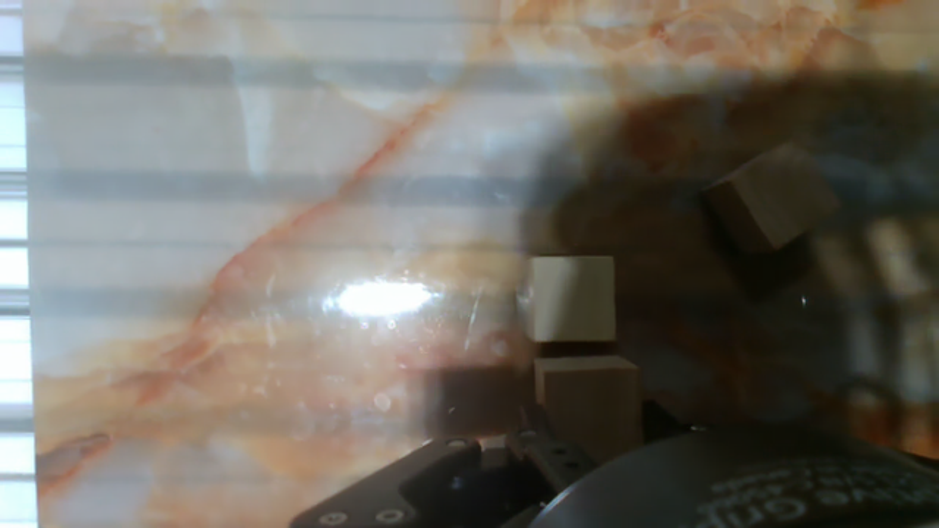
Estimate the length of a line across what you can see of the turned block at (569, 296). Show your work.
True size ~ 2.9 cm
Edges: (569, 257), (569, 341)
Size in pixels = 341 - 257 = 84 px
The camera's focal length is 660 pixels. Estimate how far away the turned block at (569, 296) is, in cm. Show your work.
Depth = focal length * true size / size in pixels = 660 * 2.9 / 84 = 22.8 cm
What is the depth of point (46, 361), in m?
0.256
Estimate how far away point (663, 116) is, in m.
0.266
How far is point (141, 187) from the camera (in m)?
0.259
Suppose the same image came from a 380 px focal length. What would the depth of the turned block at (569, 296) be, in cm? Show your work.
Depth = focal length * true size / size in pixels = 380 * 2.9 / 84 = 13.1 cm
